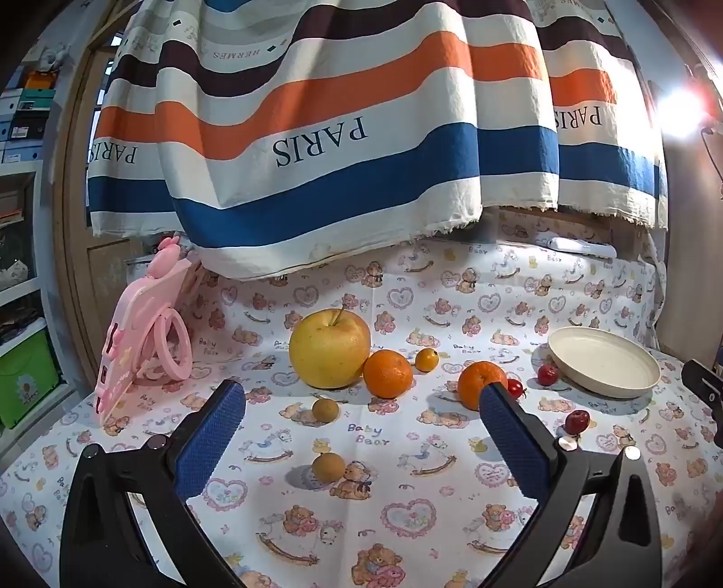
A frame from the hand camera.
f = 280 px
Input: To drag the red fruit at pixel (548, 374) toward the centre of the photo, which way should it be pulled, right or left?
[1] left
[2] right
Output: [1]
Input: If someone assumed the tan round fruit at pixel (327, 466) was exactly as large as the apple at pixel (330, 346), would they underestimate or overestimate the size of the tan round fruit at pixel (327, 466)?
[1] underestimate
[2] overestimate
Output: [2]
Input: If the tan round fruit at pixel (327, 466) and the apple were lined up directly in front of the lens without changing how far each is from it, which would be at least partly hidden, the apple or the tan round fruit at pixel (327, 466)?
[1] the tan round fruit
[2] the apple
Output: [2]
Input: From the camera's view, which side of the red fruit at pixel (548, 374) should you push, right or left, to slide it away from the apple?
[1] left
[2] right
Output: [1]
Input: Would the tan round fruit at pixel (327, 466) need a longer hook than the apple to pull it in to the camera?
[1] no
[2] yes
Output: [1]
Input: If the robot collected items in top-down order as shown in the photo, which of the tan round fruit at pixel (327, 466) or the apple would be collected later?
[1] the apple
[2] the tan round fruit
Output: [2]
